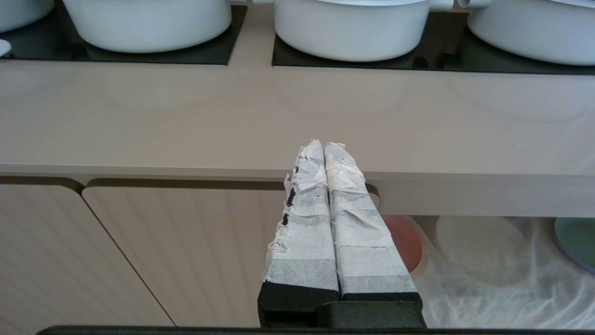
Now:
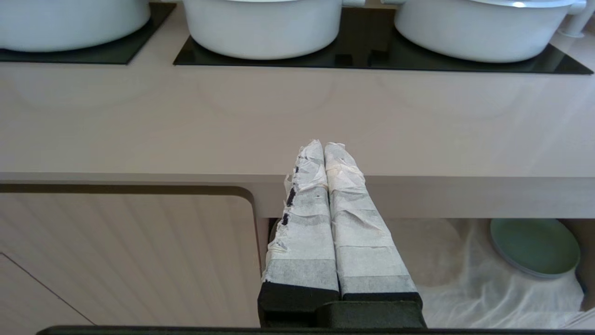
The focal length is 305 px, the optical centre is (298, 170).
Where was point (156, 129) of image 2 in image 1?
[283, 127]
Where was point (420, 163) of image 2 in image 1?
[547, 162]
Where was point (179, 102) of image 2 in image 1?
[293, 102]
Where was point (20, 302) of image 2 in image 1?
[112, 295]
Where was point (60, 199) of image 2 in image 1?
[198, 193]
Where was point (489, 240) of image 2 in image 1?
[554, 241]
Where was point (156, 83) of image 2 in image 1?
[263, 83]
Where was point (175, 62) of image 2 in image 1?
[273, 63]
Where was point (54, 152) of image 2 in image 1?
[195, 148]
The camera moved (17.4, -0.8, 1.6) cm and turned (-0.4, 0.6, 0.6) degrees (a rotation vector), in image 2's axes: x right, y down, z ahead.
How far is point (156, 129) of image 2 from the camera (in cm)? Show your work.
In image 1: (283, 127)
Lens distortion: small
With the camera's turn undone = (283, 127) rotated by (0.4, -0.6, -0.6) degrees = (279, 125)
Parallax in x = 279 - 156 = 123 px
Pixels from centre = 279 - 298 = -19 px
Depth = (focal length · move right - pixels from centre · move ahead) / parallax = (305 · 17.4 - (-19) · 1.6) / 123 = (5307 - (-30.4)) / 123 = 5337.4 / 123 = 43.4 cm
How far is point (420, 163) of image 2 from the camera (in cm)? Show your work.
In image 1: (547, 162)
Lens distortion: small
With the camera's turn undone = (547, 162) rotated by (0.4, -0.6, -0.6) degrees = (542, 157)
Parallax in x = 542 - 420 = 122 px
Pixels from centre = 542 - 298 = 244 px
Depth = (focal length · move right - pixels from centre · move ahead) / parallax = (305 · 17.4 - 244 · 1.6) / 122 = (5307 - 390.4) / 122 = 4916.6 / 122 = 40.3 cm
